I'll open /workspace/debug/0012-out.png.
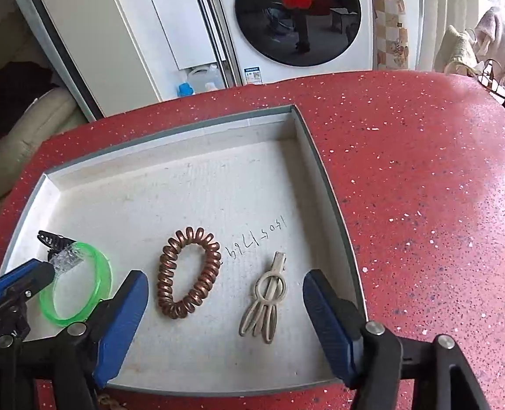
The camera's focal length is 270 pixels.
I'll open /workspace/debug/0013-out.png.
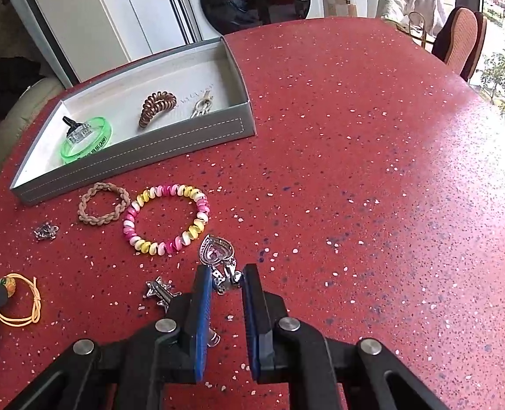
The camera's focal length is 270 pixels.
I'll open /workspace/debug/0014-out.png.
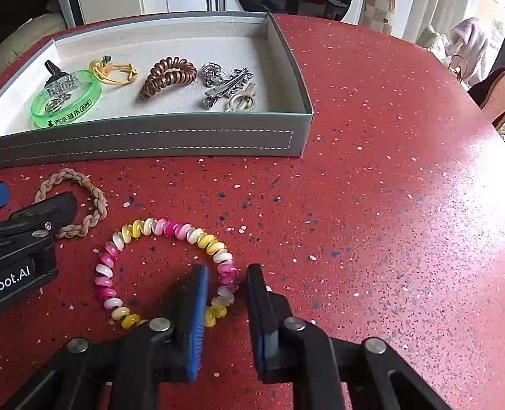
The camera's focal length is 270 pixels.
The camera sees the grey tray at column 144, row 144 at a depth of 15.6 cm.
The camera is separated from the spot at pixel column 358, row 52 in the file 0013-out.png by 32.5 cm.
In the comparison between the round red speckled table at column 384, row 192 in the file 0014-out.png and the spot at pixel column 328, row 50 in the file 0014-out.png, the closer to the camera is the round red speckled table at column 384, row 192 in the file 0014-out.png.
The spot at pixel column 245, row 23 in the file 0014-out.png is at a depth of 26.9 cm.
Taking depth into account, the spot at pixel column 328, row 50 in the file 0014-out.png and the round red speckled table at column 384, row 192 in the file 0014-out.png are 21.7 cm apart.
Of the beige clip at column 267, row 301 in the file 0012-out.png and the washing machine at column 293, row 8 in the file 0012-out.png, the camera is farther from the washing machine.
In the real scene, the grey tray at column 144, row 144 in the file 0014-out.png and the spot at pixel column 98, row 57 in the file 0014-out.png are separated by 20.9 cm, point to point.
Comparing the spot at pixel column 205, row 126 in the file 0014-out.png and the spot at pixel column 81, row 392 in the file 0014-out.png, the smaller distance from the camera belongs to the spot at pixel column 81, row 392 in the file 0014-out.png.
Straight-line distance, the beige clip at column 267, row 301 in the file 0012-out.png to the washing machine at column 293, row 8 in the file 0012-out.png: 106.0 cm.
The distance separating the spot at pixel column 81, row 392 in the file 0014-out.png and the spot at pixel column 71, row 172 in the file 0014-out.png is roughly 14.9 cm.
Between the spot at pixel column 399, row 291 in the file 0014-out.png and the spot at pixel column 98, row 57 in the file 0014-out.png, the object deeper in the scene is the spot at pixel column 98, row 57 in the file 0014-out.png.
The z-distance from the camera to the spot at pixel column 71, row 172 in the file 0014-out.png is 15.1 cm.
